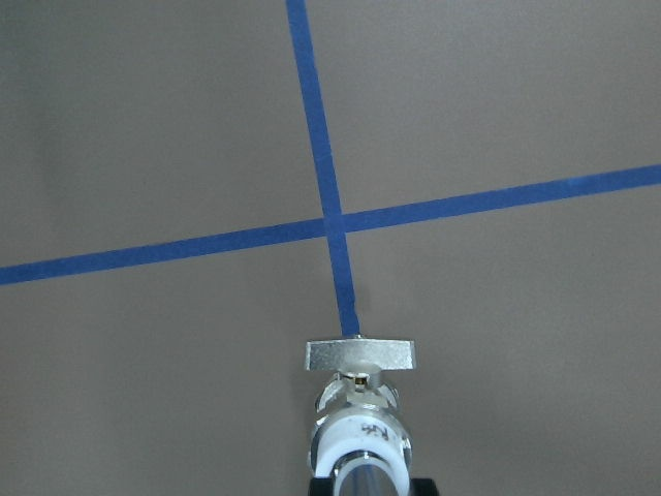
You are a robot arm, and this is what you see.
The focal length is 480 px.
- Depth to the spot at <612, 259>, please.
- 0.246 metres
- What is the distance between the camera and the spot at <239, 131>?
- 0.251 metres
- What depth would a depth sensor at the camera report for the spot at <285, 478>?
- 0.264 metres
- Work out how far the spot at <394, 265> is from the camera's viewpoint.
- 0.252 metres
- Give an estimate of the distance between the spot at <643, 240> and the spot at <239, 131>.
- 0.217 metres
- Between the spot at <183, 371> and the spot at <612, 259>, how far is it?
- 0.236 metres
